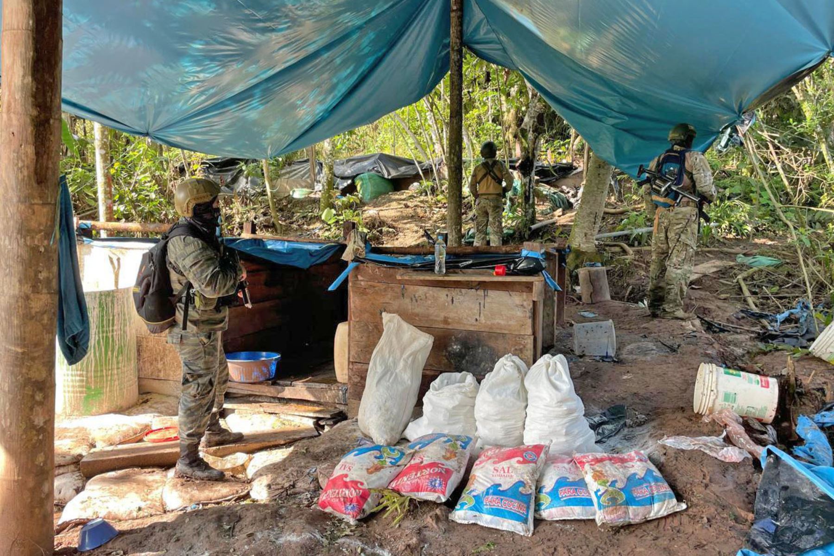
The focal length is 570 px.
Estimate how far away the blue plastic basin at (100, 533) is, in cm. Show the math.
Edge pixels: (77, 548), (115, 528)
Physical size ≈ 22.3 cm
Size in the image = √((115 − 77)² + (548 − 528)²) = 43 px
Distance from the camera = focal length × physical size ÷ size in the image = 570 × 22.3 ÷ 43 = 295.6 cm
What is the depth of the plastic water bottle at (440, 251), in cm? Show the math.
Edge pixels: (440, 233), (440, 275)
Physical size ≈ 30.1 cm
Size in the image = 275 − 233 = 42 px
Distance from the camera = focal length × physical size ÷ size in the image = 570 × 30.1 ÷ 42 = 408.5 cm
